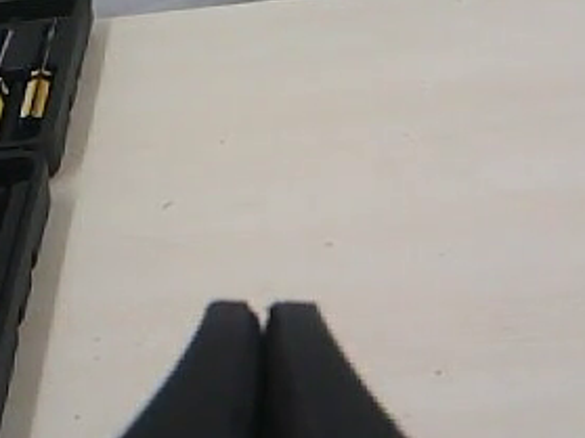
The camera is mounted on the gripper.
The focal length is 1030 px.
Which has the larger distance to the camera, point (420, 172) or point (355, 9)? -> Point (355, 9), by depth.
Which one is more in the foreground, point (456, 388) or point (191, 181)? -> Point (456, 388) is nearer.
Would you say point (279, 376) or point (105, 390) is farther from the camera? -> Point (105, 390) is the farther one.
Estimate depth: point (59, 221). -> I'd say 501 mm.
